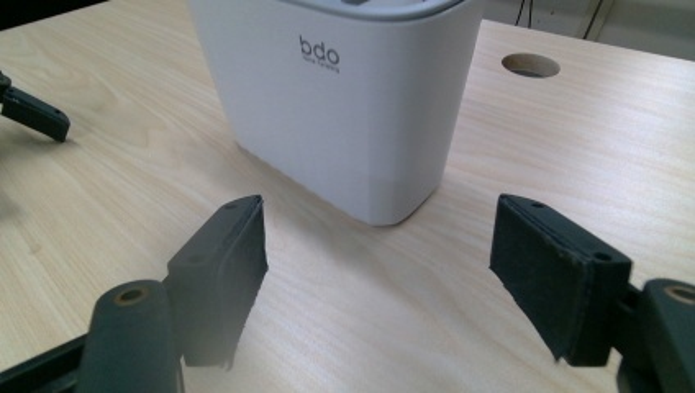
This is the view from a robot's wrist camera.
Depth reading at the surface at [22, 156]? 10.1 inches
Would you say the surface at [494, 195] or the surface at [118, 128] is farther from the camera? The surface at [118, 128]
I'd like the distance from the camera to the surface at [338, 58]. 5.1 inches
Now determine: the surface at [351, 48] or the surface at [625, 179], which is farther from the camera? The surface at [625, 179]
